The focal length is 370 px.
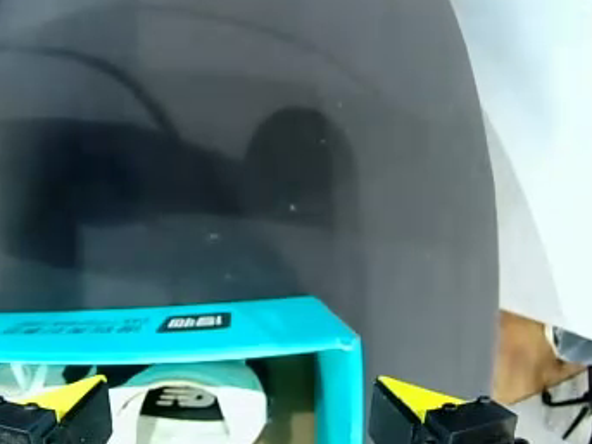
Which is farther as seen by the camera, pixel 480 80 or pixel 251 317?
pixel 480 80

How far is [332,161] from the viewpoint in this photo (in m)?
0.364

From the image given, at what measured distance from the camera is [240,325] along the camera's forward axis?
0.860ft

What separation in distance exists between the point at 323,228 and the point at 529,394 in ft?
5.172

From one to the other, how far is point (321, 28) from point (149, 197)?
26.1 cm

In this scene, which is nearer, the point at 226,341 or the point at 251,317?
the point at 226,341

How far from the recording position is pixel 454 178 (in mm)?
386

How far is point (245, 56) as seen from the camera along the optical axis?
1.158 feet

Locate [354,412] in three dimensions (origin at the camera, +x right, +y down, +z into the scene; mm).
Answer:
(43, 124, 218)

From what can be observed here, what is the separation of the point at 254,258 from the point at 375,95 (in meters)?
0.214

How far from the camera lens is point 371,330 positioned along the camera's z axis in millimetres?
367

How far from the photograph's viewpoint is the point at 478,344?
1.278 ft

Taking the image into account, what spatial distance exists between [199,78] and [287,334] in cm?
26.4

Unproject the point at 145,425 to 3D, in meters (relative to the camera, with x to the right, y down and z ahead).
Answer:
(-0.131, 0.184, 0.272)

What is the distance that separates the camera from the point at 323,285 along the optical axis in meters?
0.359

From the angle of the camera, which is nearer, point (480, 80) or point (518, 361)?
point (480, 80)

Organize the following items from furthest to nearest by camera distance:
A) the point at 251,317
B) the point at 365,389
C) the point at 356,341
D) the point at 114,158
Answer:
the point at 365,389 → the point at 114,158 → the point at 251,317 → the point at 356,341

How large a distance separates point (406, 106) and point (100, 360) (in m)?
0.375

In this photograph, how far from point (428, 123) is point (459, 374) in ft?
0.962

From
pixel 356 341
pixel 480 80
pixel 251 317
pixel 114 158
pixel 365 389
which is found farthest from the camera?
pixel 480 80

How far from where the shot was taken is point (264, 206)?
0.353 m

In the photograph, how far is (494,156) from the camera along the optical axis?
3.244ft

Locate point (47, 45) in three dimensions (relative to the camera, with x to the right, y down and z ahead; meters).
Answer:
(-0.280, -0.216, 0.319)
